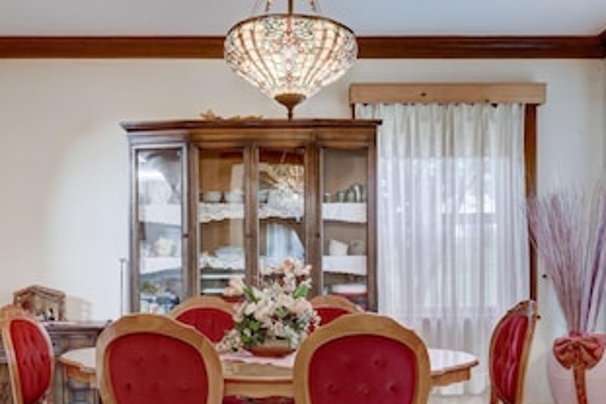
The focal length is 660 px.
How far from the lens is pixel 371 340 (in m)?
1.96

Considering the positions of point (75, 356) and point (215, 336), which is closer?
point (75, 356)

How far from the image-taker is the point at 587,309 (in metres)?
4.24

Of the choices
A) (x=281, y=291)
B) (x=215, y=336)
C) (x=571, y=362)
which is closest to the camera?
(x=281, y=291)

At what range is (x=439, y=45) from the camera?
15.5ft

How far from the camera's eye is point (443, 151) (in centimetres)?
462

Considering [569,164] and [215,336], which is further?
[569,164]

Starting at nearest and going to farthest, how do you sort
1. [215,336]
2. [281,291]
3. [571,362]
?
[281,291]
[215,336]
[571,362]

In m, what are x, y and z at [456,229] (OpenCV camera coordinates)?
(1.05, 0.20, 4.54)

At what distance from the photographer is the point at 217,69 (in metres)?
4.70

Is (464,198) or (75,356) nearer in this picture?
(75,356)

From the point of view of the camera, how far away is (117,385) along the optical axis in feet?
6.69

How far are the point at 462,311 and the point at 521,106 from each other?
1476 millimetres

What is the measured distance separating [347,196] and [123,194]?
1.58 meters

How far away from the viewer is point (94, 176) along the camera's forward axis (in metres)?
4.62

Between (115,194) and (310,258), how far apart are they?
4.85 ft

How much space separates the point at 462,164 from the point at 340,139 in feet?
3.01

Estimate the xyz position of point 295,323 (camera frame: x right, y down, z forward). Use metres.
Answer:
(-0.03, 0.47, 2.52)

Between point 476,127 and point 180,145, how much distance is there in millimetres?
2024

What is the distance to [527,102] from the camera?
15.3ft

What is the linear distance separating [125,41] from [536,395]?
3.77m

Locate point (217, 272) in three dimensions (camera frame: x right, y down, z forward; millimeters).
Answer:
(-561, 464, 4243)

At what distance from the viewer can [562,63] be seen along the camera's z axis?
15.8 ft
